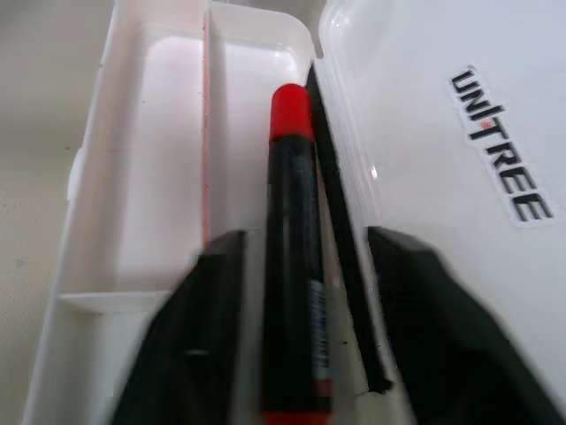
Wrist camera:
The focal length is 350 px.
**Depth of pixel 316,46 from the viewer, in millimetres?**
177 millimetres

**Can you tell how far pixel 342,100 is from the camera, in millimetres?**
136 millimetres

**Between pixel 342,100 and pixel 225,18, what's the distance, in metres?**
0.073 metres

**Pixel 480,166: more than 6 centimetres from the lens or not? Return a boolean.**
true

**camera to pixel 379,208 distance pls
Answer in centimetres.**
11.3 centimetres

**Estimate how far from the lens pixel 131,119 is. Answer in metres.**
0.134 metres

